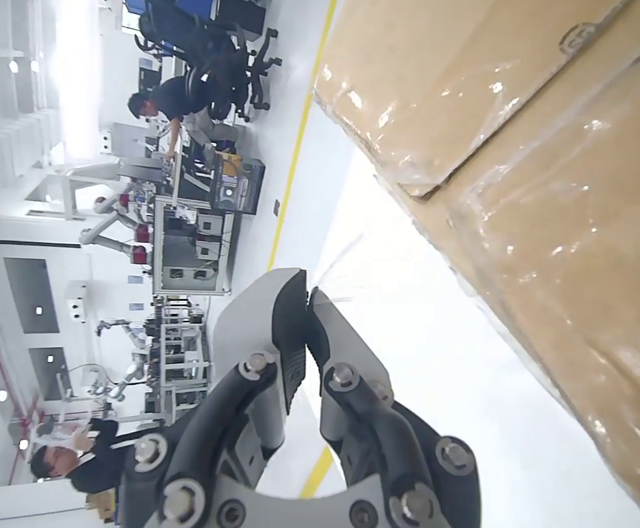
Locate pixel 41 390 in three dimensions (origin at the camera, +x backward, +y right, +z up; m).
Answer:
(-7.155, -7.318, -3.263)

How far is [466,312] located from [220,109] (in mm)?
3388

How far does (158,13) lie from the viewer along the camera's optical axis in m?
2.276

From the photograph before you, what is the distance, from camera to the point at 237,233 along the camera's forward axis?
3.566 meters

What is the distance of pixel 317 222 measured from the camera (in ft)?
6.348

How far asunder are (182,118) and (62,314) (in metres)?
6.733

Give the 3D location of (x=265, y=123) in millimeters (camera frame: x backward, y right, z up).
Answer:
(-2942, -503, 1285)

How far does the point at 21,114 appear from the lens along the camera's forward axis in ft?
21.633

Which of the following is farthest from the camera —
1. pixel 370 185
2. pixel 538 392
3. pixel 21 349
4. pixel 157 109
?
pixel 21 349

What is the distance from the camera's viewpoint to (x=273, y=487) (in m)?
2.220

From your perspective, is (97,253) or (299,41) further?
(97,253)

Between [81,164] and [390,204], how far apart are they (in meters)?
9.266

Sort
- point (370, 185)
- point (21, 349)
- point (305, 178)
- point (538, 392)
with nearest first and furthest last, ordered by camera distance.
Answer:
point (538, 392)
point (370, 185)
point (305, 178)
point (21, 349)

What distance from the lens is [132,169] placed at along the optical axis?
308.7cm

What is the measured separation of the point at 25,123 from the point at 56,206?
1855mm

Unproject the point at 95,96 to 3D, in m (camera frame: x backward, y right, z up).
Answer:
(-6.534, -4.825, 3.628)

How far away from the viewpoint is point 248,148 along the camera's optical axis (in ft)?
11.187

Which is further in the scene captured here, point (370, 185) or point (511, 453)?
point (370, 185)

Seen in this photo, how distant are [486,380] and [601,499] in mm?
112

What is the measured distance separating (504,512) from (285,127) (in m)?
2.601

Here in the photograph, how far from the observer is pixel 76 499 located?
15.559ft

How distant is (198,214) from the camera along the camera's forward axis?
3.350 metres
